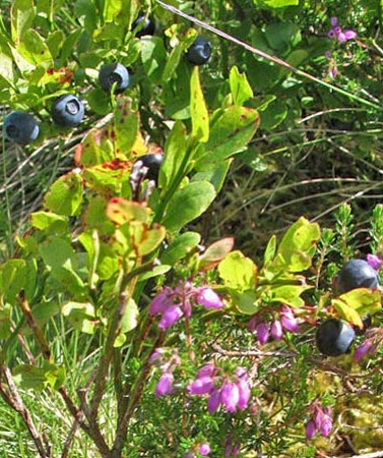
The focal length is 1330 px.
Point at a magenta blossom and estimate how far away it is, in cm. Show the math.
Location: (182, 302)
Endpoints: (148, 311), (215, 292)
Size in pixels = sqrt((215 - 148)**2 + (311 - 292)**2) = 70 px
Actual size ~ 1.4 cm
Distance = focal length * actual size / size in pixels = 1330 * 1.4 / 70 = 26.6 cm
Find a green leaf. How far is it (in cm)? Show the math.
Location: (198, 108)
Endpoints: (194, 67), (202, 140)
Size in pixels = sqrt((202 - 194)**2 + (140 - 67)**2) = 73 px
Actual size ~ 1.4 cm
Distance = focal length * actual size / size in pixels = 1330 * 1.4 / 73 = 25.5 cm
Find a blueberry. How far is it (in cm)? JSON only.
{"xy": [357, 277], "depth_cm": 28.0}
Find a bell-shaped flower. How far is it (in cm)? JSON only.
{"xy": [230, 396], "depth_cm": 26.5}
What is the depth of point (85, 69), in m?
0.36
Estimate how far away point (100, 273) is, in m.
0.26
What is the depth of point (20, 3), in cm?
32.1
